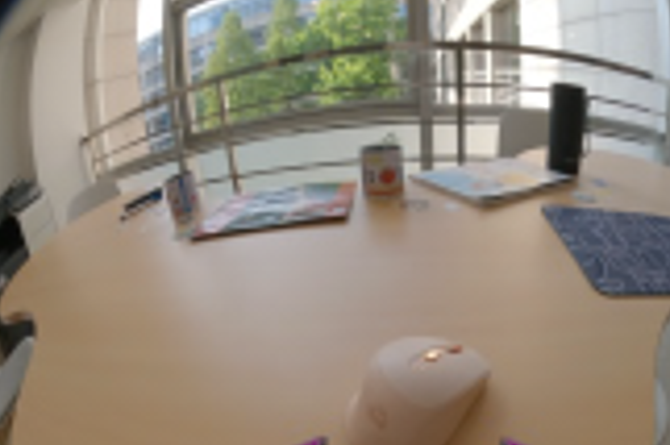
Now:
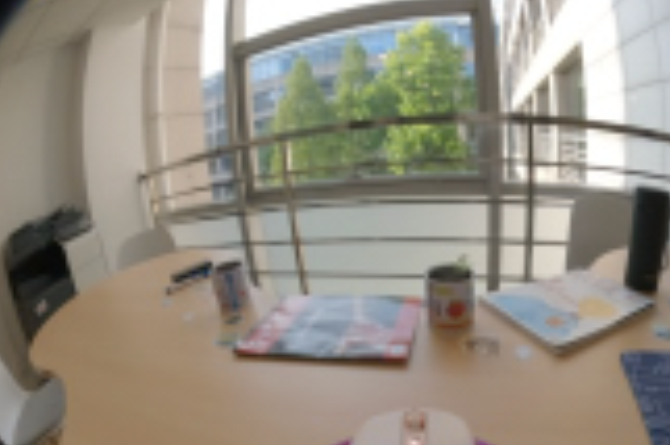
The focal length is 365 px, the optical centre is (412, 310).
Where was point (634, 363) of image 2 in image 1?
[555, 213]
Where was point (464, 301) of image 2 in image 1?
[394, 169]
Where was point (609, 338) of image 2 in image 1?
[531, 199]
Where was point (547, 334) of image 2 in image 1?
[471, 193]
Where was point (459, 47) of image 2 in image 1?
out of view
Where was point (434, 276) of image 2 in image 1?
[366, 151]
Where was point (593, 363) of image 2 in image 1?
[517, 215]
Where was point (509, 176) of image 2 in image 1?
[440, 99]
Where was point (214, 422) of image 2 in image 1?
[175, 287]
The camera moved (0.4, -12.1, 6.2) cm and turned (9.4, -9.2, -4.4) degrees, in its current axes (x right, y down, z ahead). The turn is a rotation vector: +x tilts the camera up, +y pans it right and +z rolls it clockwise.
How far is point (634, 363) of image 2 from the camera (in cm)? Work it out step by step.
Same point in image 1: (555, 213)
Lens distortion: too large to triangulate
Estimated depth ≈ 43.6 cm
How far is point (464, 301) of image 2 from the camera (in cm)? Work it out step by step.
Same point in image 1: (394, 169)
Lens distortion: too large to triangulate
Estimated depth ≈ 53.3 cm
